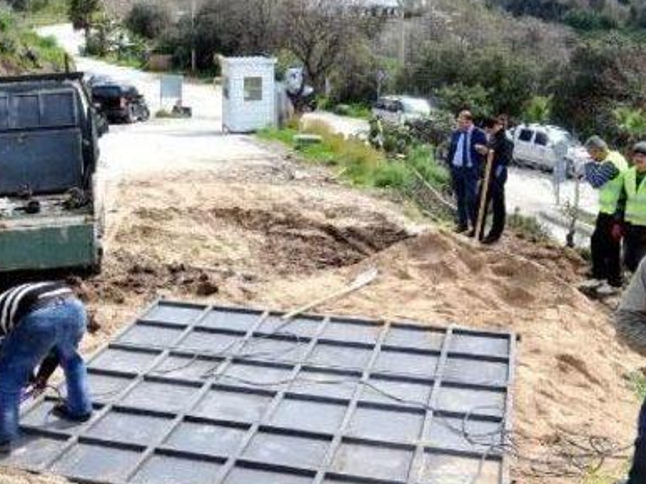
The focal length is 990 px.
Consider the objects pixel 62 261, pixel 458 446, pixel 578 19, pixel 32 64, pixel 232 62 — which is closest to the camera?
pixel 458 446

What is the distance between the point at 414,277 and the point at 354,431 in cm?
370

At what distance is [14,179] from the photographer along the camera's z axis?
10011 millimetres

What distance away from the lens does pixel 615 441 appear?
6309 mm

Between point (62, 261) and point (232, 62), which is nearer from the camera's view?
point (62, 261)

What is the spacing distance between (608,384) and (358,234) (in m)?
4.15

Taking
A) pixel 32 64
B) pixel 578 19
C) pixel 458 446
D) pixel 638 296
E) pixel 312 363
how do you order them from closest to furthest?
pixel 638 296 → pixel 458 446 → pixel 312 363 → pixel 32 64 → pixel 578 19

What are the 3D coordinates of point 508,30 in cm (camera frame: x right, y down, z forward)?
(914, -1044, 4988)

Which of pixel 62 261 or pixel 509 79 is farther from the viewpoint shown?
pixel 509 79

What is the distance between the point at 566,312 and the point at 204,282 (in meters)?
3.23

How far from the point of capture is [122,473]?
525cm

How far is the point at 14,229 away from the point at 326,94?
3607 centimetres

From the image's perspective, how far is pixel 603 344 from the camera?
8538 millimetres

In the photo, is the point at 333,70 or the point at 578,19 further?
the point at 578,19

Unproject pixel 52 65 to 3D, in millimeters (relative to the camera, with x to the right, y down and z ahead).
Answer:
(-8839, -5760, 32114)

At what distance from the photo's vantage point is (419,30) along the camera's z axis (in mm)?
50023

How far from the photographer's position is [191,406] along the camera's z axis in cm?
613

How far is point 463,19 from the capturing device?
53714 millimetres

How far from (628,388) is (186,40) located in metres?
45.3

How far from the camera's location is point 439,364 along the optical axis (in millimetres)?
6971

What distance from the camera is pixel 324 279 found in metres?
9.45

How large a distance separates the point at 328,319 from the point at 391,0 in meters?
54.9

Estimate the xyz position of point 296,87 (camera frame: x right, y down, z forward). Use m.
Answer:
(-0.96, -5.52, 35.56)
